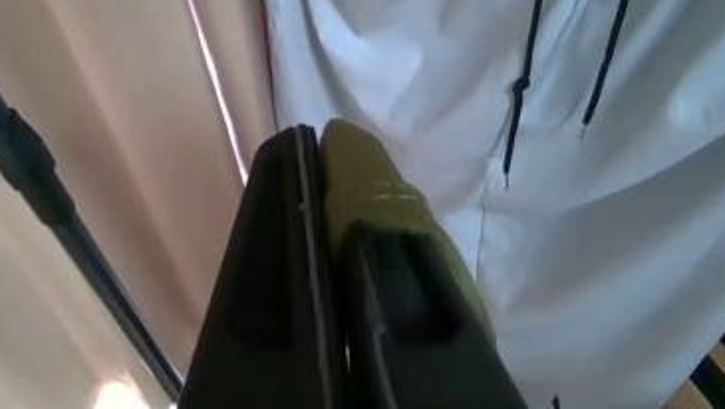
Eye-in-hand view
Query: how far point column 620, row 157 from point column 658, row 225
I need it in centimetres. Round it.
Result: 9
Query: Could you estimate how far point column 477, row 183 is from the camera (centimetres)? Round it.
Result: 53
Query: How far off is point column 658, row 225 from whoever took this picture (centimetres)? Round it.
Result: 46
